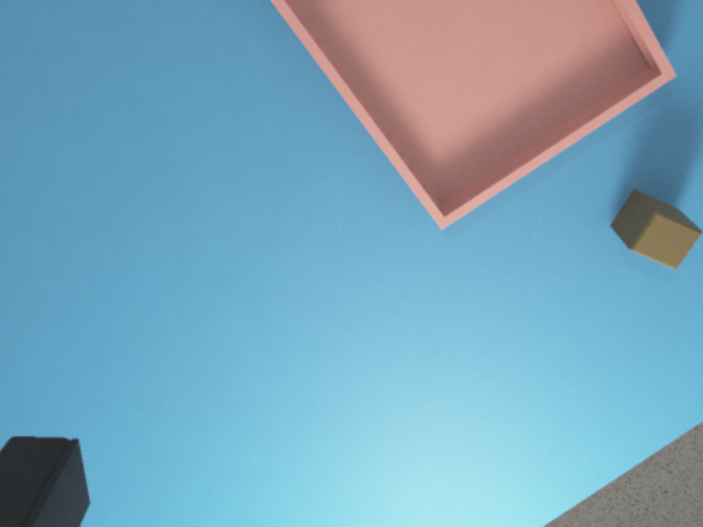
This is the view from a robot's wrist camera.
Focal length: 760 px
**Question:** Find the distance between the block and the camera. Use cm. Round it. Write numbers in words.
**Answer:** Forty-one centimetres.

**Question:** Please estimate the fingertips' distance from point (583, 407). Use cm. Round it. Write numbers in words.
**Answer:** Forty-two centimetres.

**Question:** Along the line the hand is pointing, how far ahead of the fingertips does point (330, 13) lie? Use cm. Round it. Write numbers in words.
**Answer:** Thirty-two centimetres.

